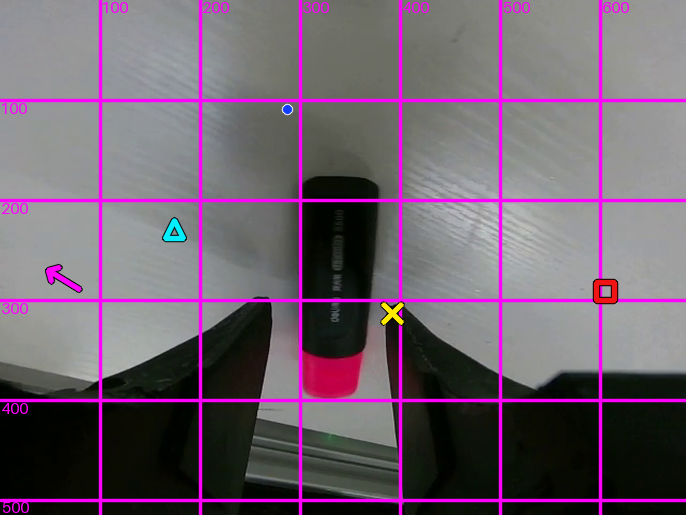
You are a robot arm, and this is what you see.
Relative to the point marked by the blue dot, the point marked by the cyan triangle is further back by 2.6cm.
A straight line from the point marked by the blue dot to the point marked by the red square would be 14.4cm long.
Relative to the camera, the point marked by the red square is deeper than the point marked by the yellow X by 4.3cm.
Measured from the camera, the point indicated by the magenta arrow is 15.4cm away.
